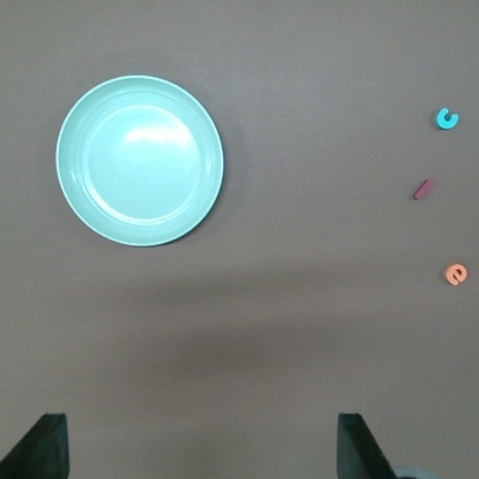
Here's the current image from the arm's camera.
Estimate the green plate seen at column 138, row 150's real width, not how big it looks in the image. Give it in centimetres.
19.5
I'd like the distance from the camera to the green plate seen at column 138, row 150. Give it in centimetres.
55.3
